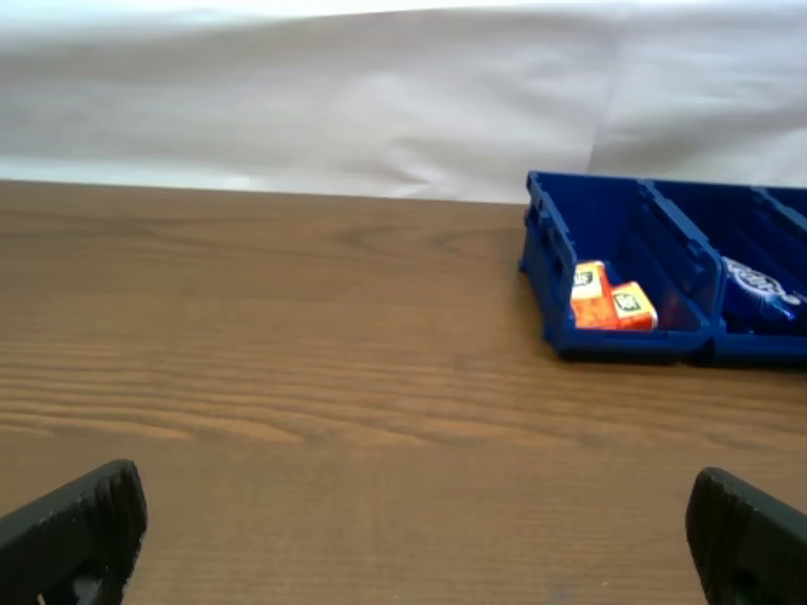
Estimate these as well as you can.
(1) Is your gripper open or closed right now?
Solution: My gripper is open, with its two fingers wide apart.
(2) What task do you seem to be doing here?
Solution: Sorting small packaged items into bins, or picking them out
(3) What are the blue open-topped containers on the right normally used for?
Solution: Holding and sorting small items
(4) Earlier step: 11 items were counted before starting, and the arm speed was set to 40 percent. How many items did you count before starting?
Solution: I counted 11 items before starting.
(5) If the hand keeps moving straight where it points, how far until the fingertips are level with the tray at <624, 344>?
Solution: 260mm.
